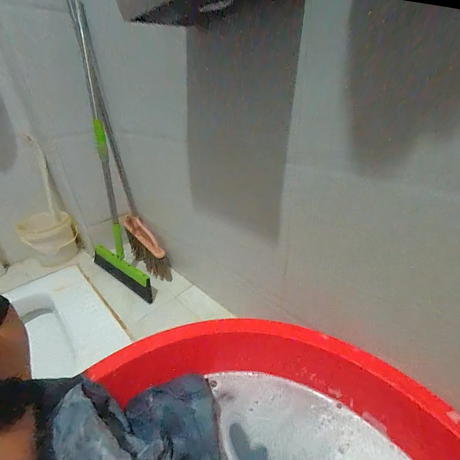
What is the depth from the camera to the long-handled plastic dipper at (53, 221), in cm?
85.2
